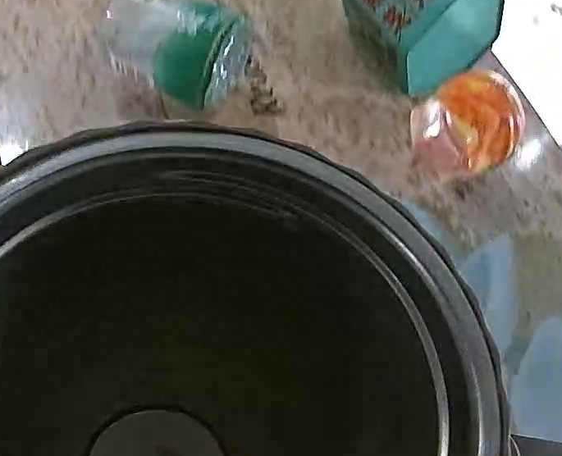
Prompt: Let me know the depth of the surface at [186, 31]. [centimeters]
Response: 26.5 cm

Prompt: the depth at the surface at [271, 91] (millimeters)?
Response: 338 mm

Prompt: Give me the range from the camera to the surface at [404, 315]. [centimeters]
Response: 9.4 cm

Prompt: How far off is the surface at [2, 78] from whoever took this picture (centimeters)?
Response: 29.1 cm

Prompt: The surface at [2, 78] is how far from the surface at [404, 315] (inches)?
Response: 12.2 in

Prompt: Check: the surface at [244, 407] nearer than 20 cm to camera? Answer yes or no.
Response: yes

